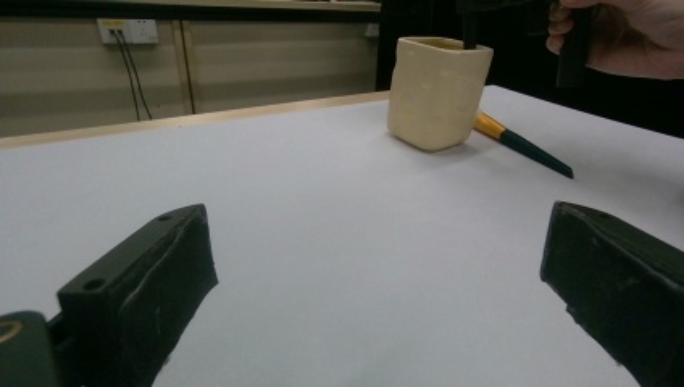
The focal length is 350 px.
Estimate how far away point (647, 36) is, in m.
0.314
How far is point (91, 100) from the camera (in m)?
1.237
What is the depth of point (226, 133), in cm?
39.2
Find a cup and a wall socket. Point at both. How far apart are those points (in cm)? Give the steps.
Cup: at (441, 70), depth ≈ 34.2 cm
Wall socket: at (139, 28), depth ≈ 121.2 cm
Difference in the image plane ≈ 92.6 cm
Depth difference = 121.2 − 34.2 = 87.0 cm
Straight-line distance = √(difference in the image plane² + depth difference²) = √(92.6² + 87.0²) = 127.1 cm
